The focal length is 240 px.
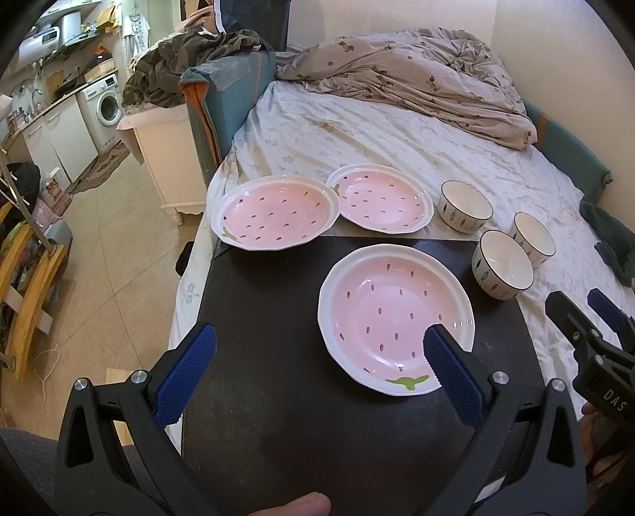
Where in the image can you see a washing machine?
(105, 103)

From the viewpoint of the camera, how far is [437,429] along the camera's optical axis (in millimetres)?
202

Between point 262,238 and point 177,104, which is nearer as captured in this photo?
point 262,238

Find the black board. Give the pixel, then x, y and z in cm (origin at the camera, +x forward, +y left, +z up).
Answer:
(270, 318), at (28.4, 5.9, -7.6)

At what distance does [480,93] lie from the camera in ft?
2.379

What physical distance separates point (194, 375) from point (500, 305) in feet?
1.339

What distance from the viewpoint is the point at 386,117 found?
75.4 centimetres

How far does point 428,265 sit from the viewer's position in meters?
0.315

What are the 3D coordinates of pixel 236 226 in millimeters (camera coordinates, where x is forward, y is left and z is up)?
(367, 129, 45)

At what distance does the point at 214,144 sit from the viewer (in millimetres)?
462

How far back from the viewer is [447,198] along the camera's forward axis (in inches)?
15.11

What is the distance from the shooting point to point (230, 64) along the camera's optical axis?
15.93 inches

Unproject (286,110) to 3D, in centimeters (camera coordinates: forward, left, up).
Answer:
(69.6, 10.6, 47.2)

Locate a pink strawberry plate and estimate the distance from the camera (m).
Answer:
(392,321), 0.283 m

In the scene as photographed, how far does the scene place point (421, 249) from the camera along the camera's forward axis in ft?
1.218

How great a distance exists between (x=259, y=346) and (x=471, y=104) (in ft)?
3.797

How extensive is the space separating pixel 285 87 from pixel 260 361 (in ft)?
3.652

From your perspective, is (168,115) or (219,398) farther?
(168,115)

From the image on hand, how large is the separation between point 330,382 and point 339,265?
13.8cm

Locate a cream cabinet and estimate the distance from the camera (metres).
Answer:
[166, 158], 0.708 metres

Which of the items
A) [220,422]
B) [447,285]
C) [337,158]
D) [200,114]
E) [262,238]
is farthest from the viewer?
[337,158]
